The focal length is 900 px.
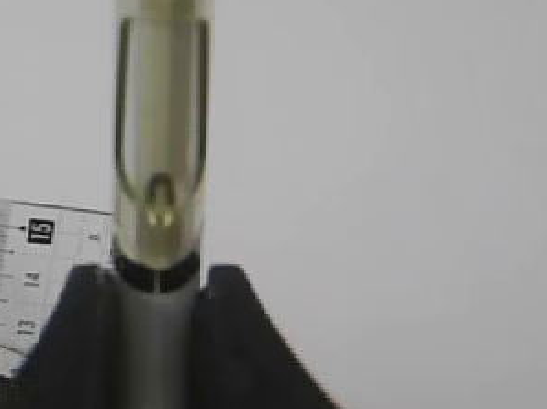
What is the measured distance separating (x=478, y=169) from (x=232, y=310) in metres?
0.364

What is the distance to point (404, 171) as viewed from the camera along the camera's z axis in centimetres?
44.8

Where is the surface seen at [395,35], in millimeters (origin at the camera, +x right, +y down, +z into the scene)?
(74, -103, 554)

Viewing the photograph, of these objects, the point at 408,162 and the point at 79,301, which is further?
the point at 408,162

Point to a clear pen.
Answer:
(160, 85)

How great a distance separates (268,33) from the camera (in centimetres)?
55.0

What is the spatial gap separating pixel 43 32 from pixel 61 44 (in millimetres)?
20

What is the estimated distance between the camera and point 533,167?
0.456 m

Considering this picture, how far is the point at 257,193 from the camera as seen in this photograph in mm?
427

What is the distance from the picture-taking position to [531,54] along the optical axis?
543mm

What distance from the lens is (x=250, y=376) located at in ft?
0.298

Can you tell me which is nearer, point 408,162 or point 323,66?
point 408,162

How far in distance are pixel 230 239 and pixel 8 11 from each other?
0.830 ft

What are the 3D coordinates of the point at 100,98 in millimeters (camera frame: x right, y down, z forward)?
(-94, -57, 481)

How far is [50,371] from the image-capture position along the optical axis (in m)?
0.089

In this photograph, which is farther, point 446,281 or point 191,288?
point 446,281

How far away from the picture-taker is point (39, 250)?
177mm
